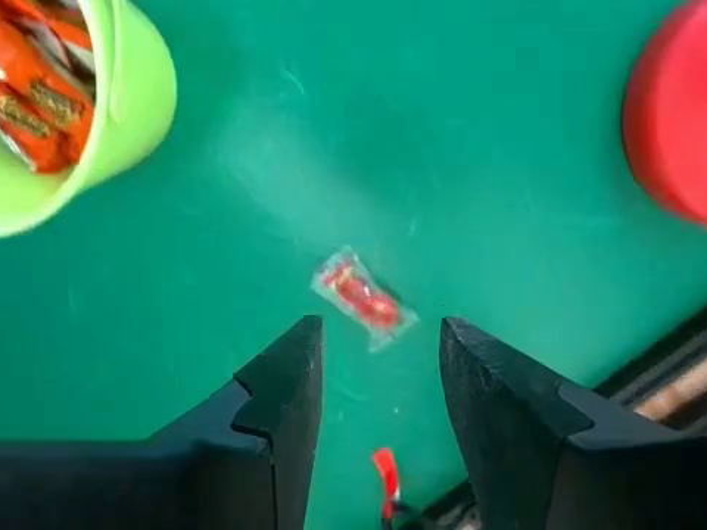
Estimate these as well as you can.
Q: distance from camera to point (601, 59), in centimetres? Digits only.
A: 28.4
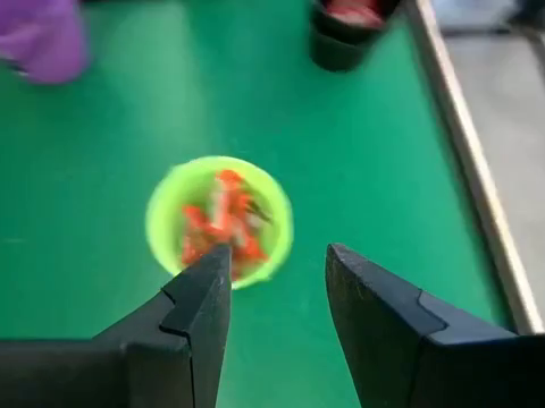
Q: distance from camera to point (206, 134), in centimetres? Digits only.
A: 55.2
